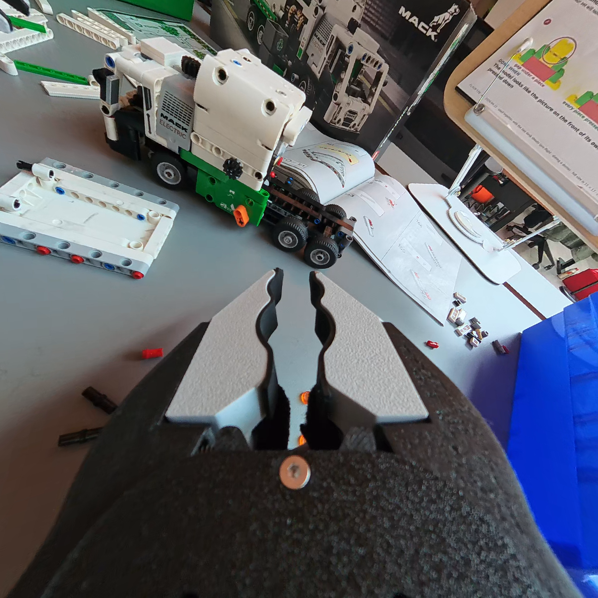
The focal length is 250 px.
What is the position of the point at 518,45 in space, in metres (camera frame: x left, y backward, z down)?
(-0.273, -0.312, -0.315)

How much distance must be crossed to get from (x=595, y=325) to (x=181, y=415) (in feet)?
1.186

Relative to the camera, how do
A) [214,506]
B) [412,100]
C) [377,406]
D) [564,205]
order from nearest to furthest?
[214,506]
[377,406]
[564,205]
[412,100]

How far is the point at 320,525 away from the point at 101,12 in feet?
1.806

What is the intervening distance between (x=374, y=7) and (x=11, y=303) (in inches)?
18.16

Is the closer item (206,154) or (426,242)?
(206,154)

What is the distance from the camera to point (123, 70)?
15.4cm

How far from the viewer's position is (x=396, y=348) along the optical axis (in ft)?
0.274

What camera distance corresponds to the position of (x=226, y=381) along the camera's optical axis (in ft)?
0.239

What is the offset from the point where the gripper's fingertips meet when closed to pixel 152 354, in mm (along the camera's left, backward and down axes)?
(80, 14, 46)

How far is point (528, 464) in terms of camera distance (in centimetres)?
18.8

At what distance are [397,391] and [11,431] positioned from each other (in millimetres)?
155

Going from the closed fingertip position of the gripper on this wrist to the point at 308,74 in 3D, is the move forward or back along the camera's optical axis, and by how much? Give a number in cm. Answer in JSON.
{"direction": "forward", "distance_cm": 22.5}

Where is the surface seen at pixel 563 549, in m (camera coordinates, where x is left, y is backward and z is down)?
(-0.141, -0.134, 0.134)

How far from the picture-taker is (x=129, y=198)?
0.601ft

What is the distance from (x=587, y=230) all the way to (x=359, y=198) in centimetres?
26.0

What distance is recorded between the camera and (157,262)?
173 millimetres

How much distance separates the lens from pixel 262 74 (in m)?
0.166

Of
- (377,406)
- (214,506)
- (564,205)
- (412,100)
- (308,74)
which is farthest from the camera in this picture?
(308,74)

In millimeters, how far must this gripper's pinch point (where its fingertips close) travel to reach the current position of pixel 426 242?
277

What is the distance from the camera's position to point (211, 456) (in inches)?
2.05

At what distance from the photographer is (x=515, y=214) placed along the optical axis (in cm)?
152.4

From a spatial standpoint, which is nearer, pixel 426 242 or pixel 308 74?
pixel 426 242

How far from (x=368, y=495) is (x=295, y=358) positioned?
13.4 centimetres

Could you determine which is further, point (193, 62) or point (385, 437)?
point (193, 62)

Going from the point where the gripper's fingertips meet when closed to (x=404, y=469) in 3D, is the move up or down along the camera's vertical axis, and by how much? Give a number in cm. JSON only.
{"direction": "down", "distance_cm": 4.9}

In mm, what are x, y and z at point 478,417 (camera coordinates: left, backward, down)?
(-45, -63, 30)
